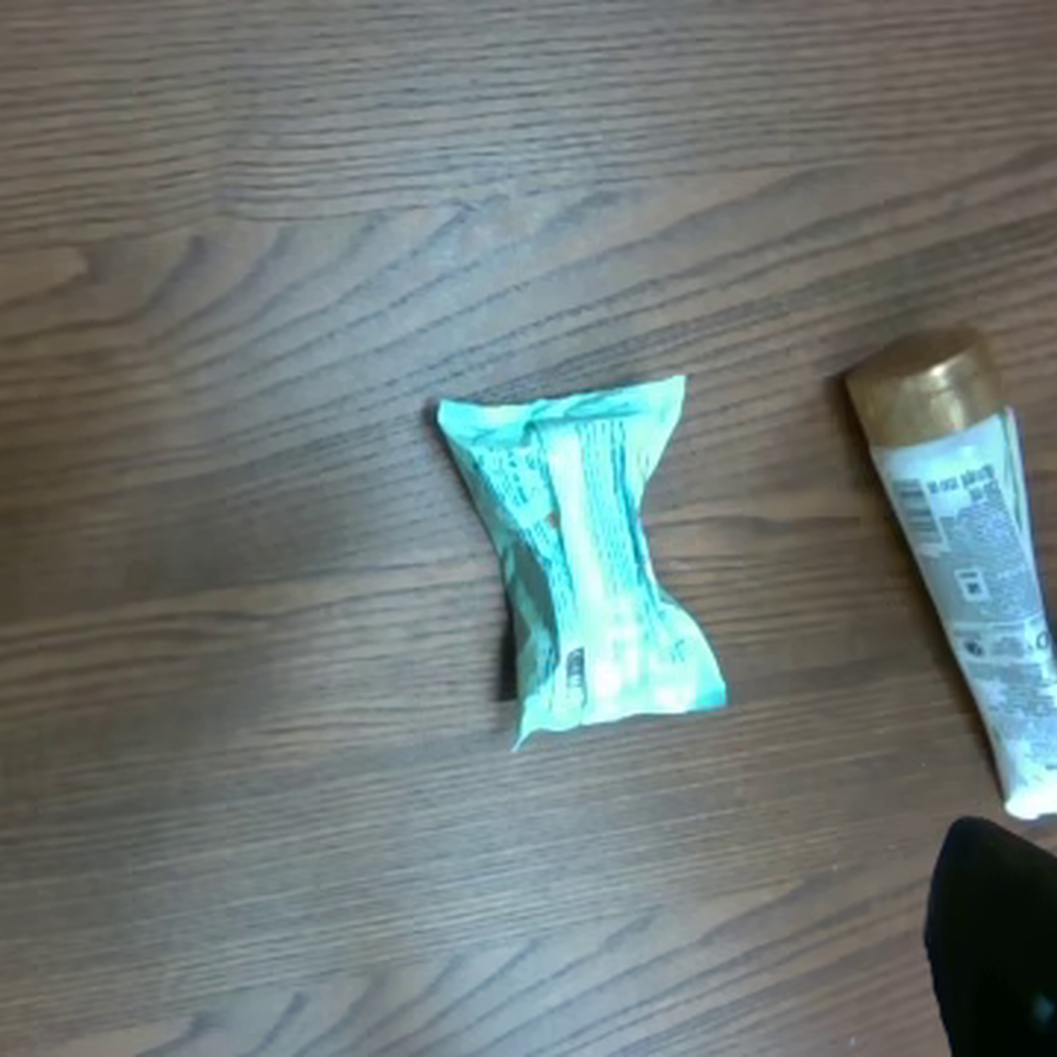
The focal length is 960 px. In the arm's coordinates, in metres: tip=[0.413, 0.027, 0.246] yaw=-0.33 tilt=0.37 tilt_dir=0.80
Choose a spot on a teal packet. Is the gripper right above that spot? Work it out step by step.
Teal packet: at (553, 456)
Where the gripper would land: (298, 539)
Error right in the image: about 0.088 m
Error up in the image: about 0.031 m
Image right, in the arm's axes = (cos(yaw), sin(yaw)) = (cos(-0.33), sin(-0.33)) = (0.946, -0.324)
Image up, in the arm's axes = (-sin(yaw), cos(yaw)) = (0.324, 0.946)
Move = error right * image right + error up * image up = 0.088 * (0.946, -0.324) + 0.031 * (0.324, 0.946) = (0.093, 0.001) m
Goal = tip + move = (0.413, 0.027) + (0.093, 0.001) = (0.506, 0.028) m
Length of the move = sqrt(0.093^2 + 0.001^2) = 0.093 m
Lined up (within 0.02 m)? 0.093 >= 0.02, so no
